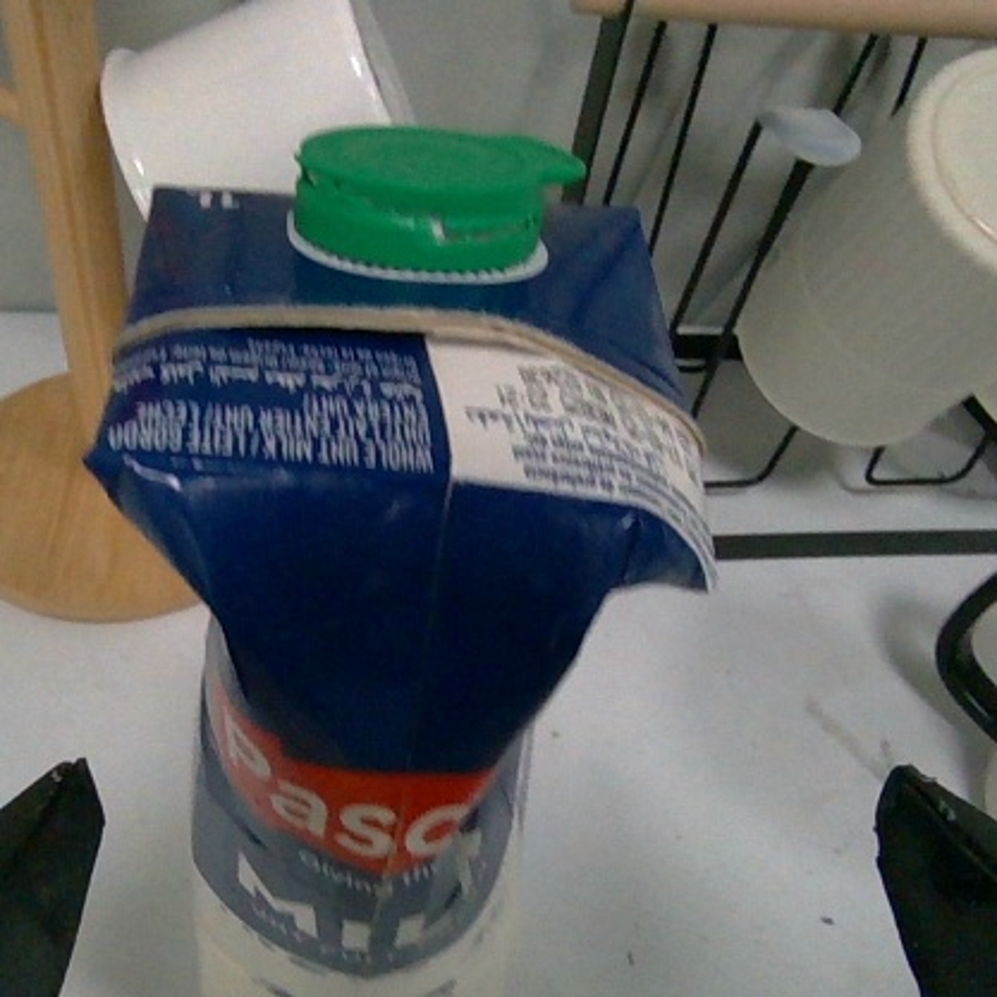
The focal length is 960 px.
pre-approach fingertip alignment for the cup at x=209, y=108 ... 5 centimetres left / 5 centimetres up.
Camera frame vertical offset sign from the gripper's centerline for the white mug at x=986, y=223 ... Up.
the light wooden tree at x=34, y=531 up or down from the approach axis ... Down.
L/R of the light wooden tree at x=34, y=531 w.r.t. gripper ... Left.
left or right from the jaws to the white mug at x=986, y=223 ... Right.
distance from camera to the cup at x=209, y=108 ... 23 centimetres.
